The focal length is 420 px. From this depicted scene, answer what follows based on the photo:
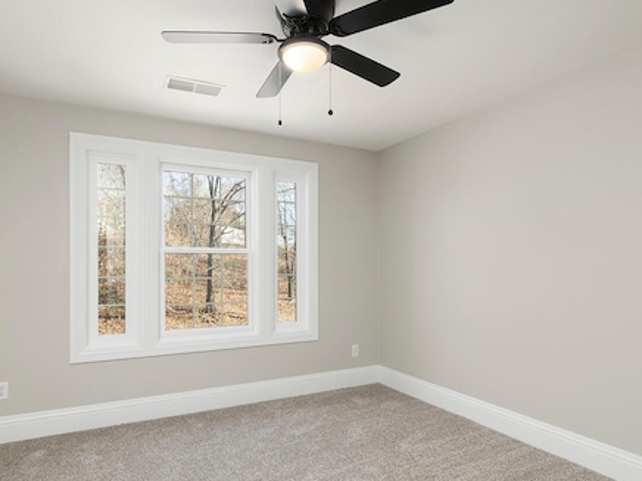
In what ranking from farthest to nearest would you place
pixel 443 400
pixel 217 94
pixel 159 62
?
pixel 443 400
pixel 217 94
pixel 159 62

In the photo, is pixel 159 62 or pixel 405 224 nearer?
pixel 159 62

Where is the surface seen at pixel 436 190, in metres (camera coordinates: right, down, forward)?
(1.01, -0.43, 3.84)

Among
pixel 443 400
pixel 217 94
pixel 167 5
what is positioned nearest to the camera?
pixel 167 5

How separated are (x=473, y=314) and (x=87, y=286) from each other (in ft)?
10.0

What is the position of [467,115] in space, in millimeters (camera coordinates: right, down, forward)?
(1167, -994, 3548)

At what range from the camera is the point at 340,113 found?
11.4 ft

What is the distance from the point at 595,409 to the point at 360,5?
2662 millimetres

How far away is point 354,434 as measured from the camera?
9.85 feet

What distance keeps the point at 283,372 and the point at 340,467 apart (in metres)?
1.45

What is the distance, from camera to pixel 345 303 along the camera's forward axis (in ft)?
14.0

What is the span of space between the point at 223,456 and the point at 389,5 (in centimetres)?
263

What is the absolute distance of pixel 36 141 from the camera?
9.81ft

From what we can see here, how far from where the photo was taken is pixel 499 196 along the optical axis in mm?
3281

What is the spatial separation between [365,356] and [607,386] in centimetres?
221

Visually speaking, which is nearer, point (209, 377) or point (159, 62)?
point (159, 62)

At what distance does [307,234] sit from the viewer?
4141 mm

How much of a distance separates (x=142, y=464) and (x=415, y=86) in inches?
120

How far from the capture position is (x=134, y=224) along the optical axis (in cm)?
332

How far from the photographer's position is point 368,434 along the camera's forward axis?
3.01 metres

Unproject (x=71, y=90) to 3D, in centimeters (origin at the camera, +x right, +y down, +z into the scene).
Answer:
(-174, -104, 289)

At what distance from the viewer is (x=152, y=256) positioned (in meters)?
3.34
